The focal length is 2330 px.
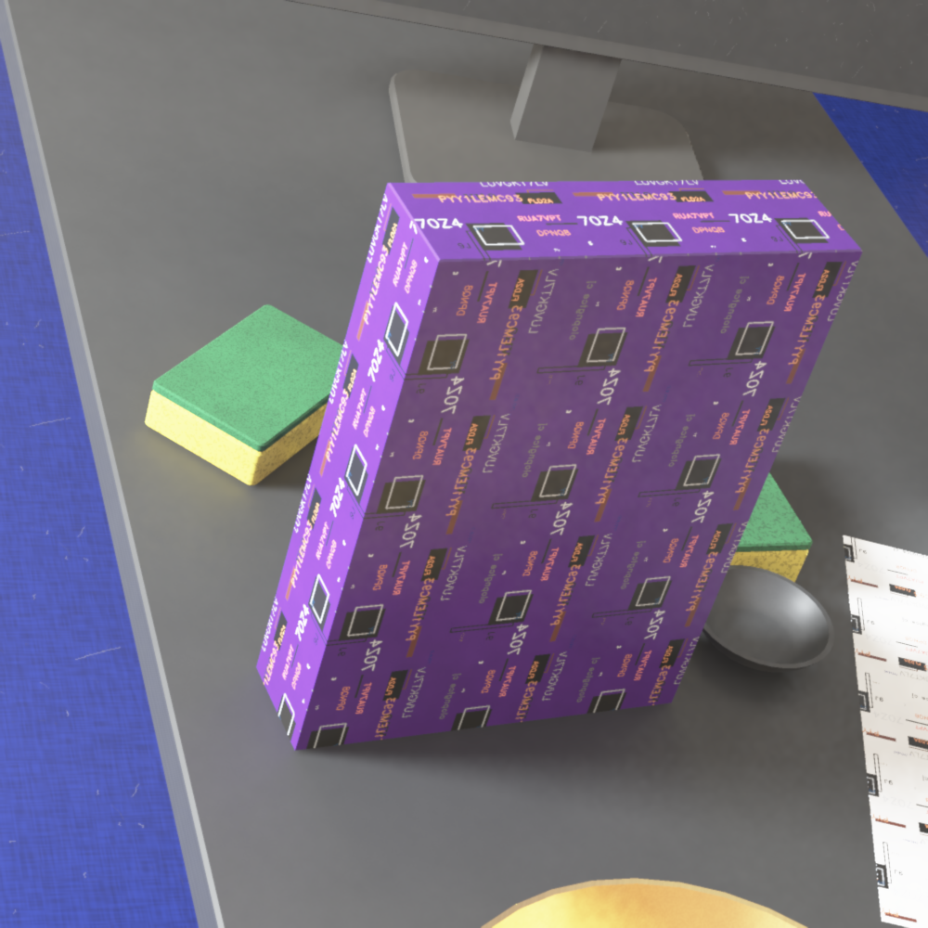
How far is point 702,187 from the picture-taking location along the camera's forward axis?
1.034 metres

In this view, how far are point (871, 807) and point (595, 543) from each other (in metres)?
0.215

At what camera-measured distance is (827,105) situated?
10.441ft

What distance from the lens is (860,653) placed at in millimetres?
1266

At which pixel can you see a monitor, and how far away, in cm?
(586, 63), 156.5 cm

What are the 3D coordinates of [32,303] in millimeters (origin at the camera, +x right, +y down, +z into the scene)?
(-439, -163, 2366)

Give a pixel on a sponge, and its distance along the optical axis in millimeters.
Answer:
(249, 394), 1259 millimeters

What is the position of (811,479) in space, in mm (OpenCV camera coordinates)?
(207, 9, 1385)

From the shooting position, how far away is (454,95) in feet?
5.332

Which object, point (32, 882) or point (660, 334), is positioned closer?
point (660, 334)

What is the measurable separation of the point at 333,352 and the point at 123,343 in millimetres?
120

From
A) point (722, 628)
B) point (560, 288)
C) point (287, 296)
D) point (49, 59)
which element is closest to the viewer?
point (560, 288)

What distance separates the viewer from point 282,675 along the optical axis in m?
1.108

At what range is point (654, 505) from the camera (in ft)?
3.561

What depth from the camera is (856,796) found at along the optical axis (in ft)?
3.854

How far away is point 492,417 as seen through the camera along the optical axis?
1004mm

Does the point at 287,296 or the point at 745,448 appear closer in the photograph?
the point at 745,448

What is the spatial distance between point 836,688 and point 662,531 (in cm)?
19.4

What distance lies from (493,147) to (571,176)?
5.7 centimetres
